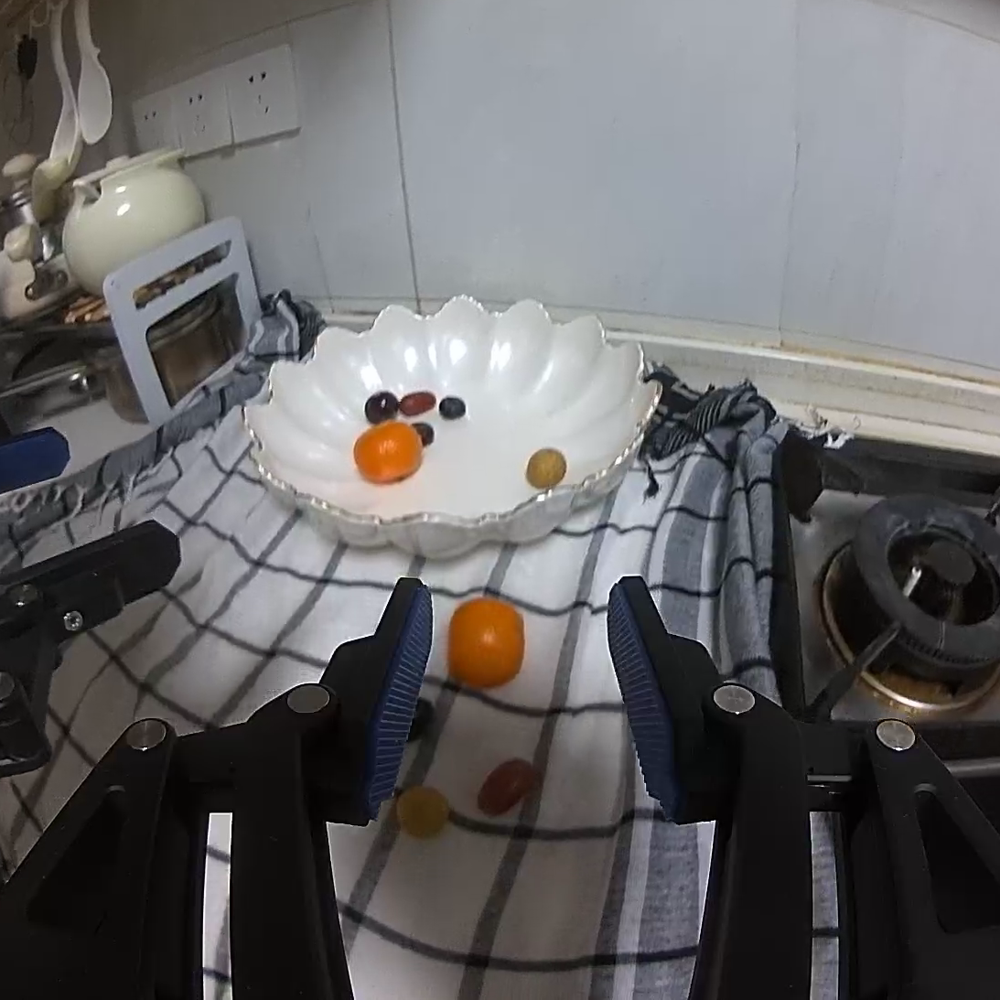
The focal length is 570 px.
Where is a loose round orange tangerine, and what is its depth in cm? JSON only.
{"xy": [485, 641], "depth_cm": 24.5}
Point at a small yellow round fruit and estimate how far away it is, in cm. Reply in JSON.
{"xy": [423, 811], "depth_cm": 19.4}
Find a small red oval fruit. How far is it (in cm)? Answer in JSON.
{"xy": [508, 786], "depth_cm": 20.8}
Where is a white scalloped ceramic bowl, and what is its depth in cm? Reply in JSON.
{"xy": [512, 351], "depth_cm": 48.4}
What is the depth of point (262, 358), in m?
0.519
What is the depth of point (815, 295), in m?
0.422
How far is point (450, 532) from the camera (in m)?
0.278
